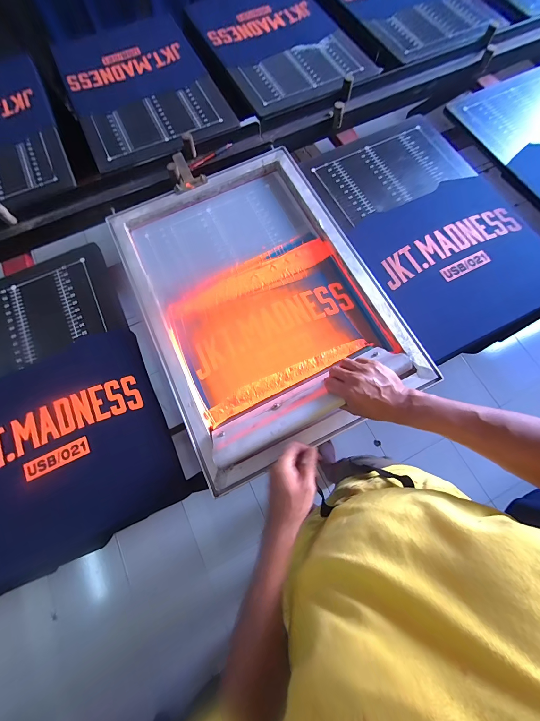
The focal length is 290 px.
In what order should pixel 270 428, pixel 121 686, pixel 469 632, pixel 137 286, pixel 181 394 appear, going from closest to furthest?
pixel 469 632 → pixel 270 428 → pixel 181 394 → pixel 137 286 → pixel 121 686

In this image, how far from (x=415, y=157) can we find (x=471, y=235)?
9.95 inches

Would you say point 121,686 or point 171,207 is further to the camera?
point 121,686

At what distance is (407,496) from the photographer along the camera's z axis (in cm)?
36.8

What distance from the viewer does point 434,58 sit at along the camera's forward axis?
82.0cm

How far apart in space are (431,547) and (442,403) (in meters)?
0.206

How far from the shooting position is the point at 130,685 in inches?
42.33

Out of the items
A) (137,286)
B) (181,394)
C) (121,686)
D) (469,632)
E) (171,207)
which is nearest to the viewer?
(469,632)

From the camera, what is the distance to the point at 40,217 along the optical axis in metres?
0.687

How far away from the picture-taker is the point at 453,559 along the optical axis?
9.60 inches

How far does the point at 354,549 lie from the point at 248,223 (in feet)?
2.157

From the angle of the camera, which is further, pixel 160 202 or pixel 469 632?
pixel 160 202

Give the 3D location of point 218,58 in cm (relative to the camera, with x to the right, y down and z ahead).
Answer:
(-15.2, -88.8, 85.0)

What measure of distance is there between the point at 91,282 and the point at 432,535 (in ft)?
2.465

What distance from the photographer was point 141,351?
2.003ft

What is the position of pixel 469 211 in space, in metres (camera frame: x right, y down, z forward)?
(0.466, -0.348, 0.674)

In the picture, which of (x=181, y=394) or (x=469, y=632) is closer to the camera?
(x=469, y=632)

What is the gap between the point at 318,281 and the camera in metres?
0.631

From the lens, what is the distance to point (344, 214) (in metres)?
0.688

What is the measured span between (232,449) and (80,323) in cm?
44.4

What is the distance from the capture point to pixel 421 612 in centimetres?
22.0

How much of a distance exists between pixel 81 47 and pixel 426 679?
5.152ft

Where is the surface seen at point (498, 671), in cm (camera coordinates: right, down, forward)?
(13.2, 17.9, 16.6)
